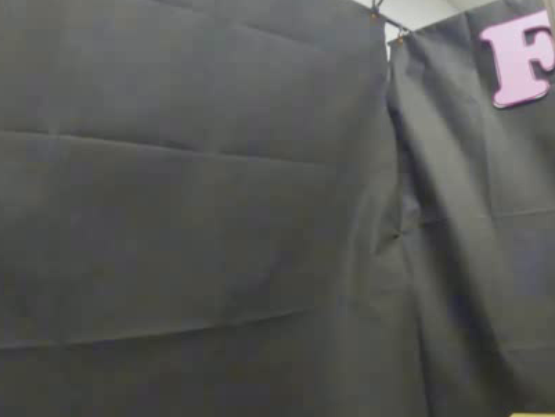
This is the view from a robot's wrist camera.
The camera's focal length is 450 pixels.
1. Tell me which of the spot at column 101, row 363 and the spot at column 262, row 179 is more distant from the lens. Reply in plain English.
Of the spot at column 101, row 363 and the spot at column 262, row 179, the more distant from the viewpoint is the spot at column 262, row 179.
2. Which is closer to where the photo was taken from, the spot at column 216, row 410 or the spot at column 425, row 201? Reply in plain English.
Of the two, the spot at column 216, row 410 and the spot at column 425, row 201, the one nearest the camera is the spot at column 216, row 410.
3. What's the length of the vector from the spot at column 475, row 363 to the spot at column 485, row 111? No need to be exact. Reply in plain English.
The spot at column 475, row 363 and the spot at column 485, row 111 sit about 913 millimeters from each other.
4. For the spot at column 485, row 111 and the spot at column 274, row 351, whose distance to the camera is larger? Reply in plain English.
Of the two, the spot at column 485, row 111 and the spot at column 274, row 351, the farther is the spot at column 485, row 111.
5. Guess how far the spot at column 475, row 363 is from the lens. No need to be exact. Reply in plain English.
The estimated depth of the spot at column 475, row 363 from the camera is 1164 millimeters.
